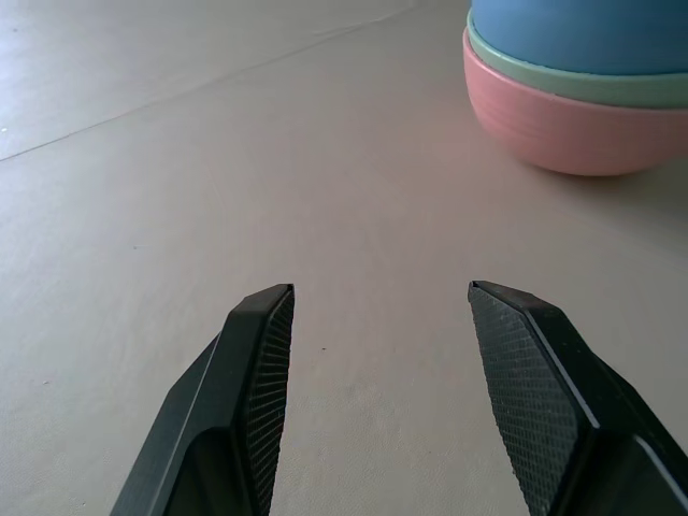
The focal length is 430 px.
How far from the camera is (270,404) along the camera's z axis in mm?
74

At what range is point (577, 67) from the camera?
6.52 inches

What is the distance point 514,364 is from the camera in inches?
3.04

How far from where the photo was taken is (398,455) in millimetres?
136

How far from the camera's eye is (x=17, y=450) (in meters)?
0.149

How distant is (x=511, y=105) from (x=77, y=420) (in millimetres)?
220

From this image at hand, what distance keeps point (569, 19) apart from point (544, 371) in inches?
5.97

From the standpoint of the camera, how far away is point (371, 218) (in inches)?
8.28

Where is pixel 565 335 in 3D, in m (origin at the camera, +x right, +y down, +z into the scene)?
(0.036, 0.012, 0.069)

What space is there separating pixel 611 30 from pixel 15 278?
0.276m

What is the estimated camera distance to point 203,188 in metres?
0.238

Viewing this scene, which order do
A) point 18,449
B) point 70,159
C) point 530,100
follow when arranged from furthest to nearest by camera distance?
point 70,159, point 530,100, point 18,449

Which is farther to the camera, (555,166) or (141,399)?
(555,166)

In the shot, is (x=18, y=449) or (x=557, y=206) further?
(x=557, y=206)

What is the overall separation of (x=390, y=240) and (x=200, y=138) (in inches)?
6.00

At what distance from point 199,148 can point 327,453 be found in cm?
20.3

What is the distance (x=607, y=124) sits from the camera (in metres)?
0.174

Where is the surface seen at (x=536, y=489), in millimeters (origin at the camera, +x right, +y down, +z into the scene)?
(31, 37, 68)

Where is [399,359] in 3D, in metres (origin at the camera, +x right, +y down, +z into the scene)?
(0.020, 0.037, 0.159)

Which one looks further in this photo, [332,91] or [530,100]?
[332,91]

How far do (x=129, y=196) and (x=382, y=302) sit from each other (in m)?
0.158

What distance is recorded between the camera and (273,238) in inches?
8.13

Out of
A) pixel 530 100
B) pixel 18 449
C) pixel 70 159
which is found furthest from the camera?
pixel 70 159
